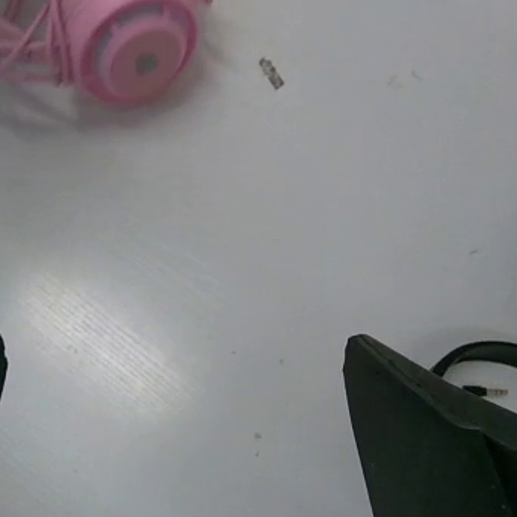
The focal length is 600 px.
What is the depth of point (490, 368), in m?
0.390
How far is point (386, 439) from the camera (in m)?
0.116
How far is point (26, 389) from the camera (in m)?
0.391
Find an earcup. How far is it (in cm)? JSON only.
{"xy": [129, 14], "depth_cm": 37.1}
